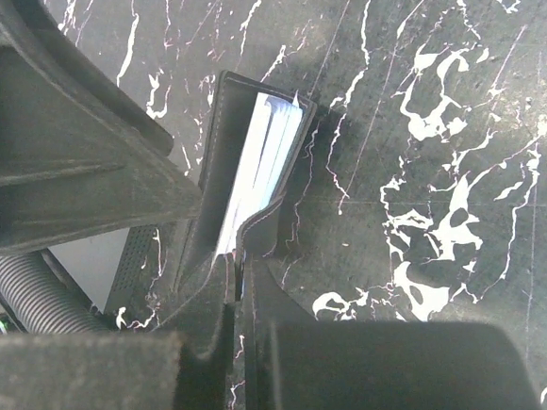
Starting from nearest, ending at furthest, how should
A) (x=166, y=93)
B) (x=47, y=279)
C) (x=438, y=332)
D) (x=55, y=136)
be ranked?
(x=438, y=332), (x=55, y=136), (x=166, y=93), (x=47, y=279)

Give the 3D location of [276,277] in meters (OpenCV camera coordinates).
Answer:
(0.002, 0.044, 0.249)

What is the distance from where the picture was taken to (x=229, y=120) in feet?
0.645

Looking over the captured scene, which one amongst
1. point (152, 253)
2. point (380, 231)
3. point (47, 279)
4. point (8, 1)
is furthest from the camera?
point (47, 279)

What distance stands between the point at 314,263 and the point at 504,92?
12.3 centimetres

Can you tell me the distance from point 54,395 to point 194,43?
0.271m

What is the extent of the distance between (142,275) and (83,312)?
0.068 meters

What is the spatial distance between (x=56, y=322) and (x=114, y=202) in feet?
0.784

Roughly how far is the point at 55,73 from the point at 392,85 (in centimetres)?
15.2

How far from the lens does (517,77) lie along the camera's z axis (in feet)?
0.576

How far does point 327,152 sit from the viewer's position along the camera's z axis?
22.4 cm

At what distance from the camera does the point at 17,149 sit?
0.120m

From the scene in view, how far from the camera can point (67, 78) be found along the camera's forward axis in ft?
0.381

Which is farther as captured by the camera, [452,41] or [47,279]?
[47,279]

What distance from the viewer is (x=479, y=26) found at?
0.181 m

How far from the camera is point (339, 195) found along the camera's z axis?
22.3 cm

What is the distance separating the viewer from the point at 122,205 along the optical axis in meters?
0.142

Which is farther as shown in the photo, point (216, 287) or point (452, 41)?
point (452, 41)

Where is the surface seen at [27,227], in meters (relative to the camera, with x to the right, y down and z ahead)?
(-0.080, 0.007, 0.127)

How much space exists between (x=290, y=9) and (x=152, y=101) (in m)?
0.124

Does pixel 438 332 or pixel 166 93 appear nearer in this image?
pixel 438 332

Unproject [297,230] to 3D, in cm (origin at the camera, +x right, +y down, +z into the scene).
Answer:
(1.3, 1.5, 23.9)

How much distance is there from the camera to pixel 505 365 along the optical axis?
0.106 feet
